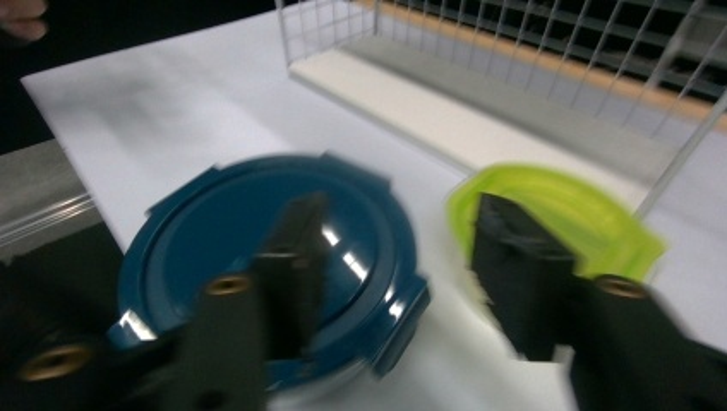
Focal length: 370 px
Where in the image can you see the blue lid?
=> (230, 232)
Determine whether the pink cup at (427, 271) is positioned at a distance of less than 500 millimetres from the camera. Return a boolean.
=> Can't see any pink cup.
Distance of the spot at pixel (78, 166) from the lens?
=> Roughly 344 millimetres.
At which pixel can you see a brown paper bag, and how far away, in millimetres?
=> Not in frame.
